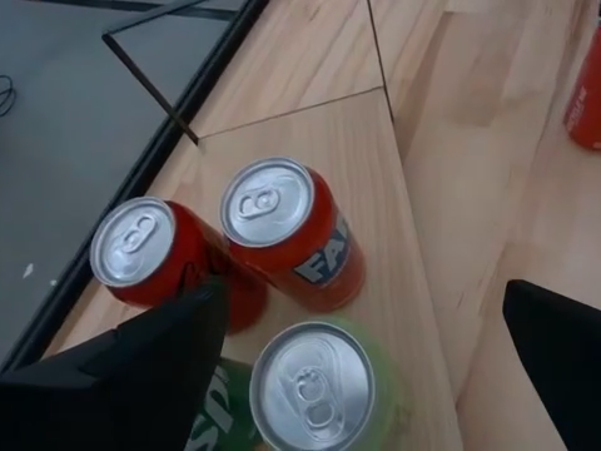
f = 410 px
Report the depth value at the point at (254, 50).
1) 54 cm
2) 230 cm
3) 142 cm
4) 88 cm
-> 1
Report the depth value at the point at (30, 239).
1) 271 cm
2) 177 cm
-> 2
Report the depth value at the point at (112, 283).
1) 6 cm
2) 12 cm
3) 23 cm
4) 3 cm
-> 3
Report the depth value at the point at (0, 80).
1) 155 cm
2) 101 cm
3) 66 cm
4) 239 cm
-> 4
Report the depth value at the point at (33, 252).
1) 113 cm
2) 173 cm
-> 2
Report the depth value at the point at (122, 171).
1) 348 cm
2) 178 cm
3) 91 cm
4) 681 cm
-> 2
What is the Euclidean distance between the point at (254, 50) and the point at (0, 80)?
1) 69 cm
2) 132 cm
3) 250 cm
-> 3
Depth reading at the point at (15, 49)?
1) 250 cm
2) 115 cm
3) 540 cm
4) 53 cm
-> 1
